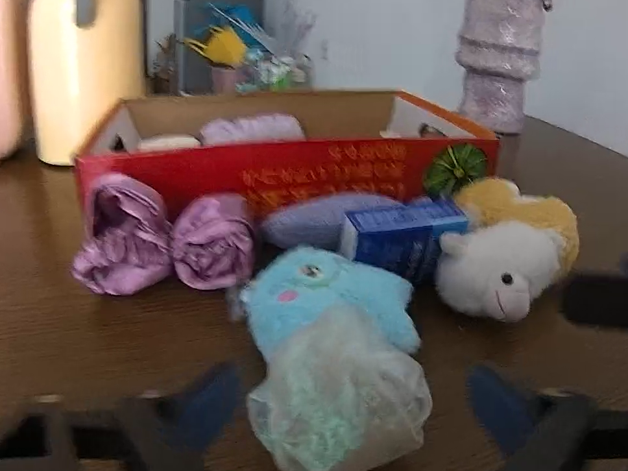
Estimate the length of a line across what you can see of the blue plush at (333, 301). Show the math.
True span ≈ 8.4 cm
Edge pixels: (245, 306), (410, 297)
Span in pixels = sqrt((410 - 245)^2 + (306 - 297)^2) = 165 px
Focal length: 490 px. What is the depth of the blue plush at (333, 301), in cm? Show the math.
Distance = focal length * true span / span in pixels = 490 * 8.4 / 165 = 24.9 cm
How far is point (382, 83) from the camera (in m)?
1.511
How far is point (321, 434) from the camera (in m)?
0.155
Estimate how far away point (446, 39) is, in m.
1.175
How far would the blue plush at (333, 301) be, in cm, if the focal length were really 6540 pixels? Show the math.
Distance = focal length * true span / span in pixels = 6540 * 8.4 / 165 = 332.9 cm
